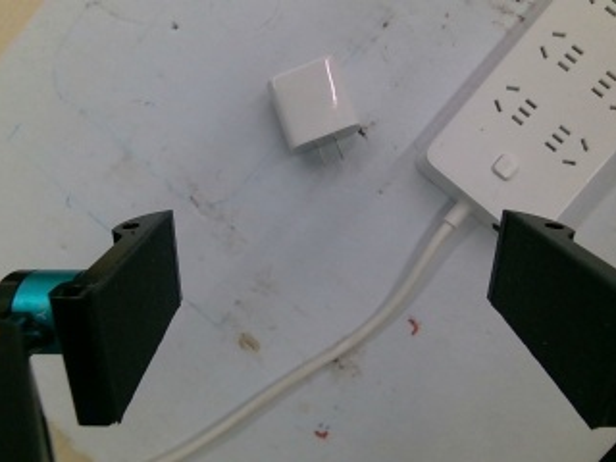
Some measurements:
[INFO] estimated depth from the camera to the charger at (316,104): 26.0 cm.
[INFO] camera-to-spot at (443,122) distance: 28.3 cm.
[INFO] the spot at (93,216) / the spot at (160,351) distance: 10.8 cm.
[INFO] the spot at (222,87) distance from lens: 29.4 cm.
